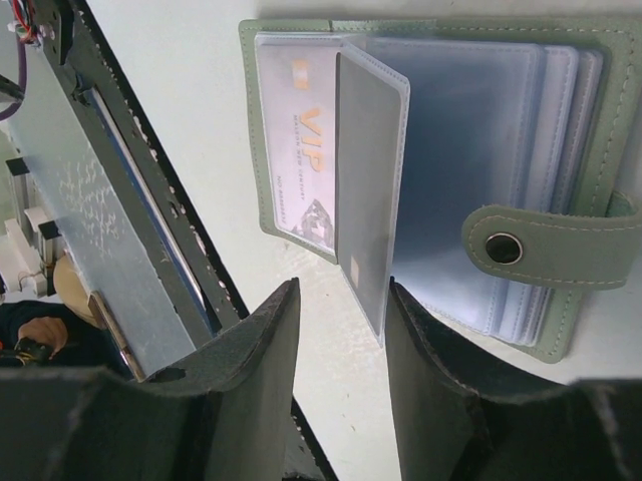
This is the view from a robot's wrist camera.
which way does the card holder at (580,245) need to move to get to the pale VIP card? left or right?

left

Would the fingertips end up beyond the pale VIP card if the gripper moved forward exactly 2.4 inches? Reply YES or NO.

NO

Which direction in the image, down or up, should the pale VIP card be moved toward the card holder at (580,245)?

down

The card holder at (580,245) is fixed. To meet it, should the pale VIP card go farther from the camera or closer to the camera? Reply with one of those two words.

closer

